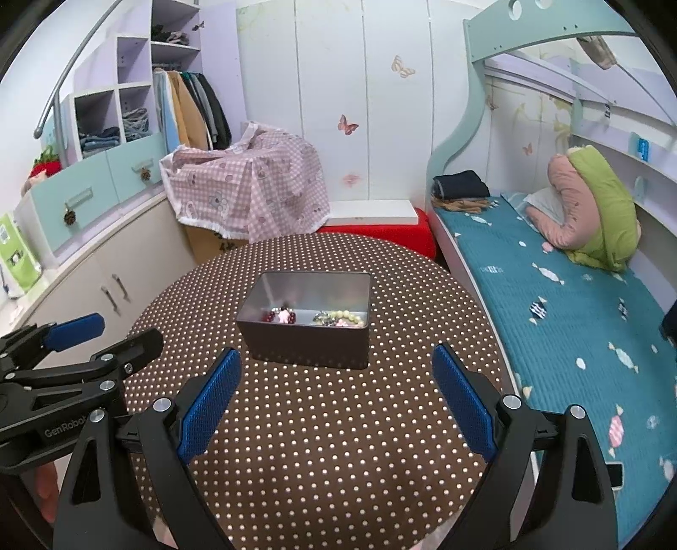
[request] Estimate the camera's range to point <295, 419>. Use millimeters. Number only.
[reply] 238
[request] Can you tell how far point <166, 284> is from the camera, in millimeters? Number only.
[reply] 978
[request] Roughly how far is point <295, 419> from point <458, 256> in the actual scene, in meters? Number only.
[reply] 1.032
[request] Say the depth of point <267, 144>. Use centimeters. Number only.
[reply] 123.7
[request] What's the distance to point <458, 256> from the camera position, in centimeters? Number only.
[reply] 105.3
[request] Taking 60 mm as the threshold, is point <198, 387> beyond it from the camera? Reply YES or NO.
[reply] YES
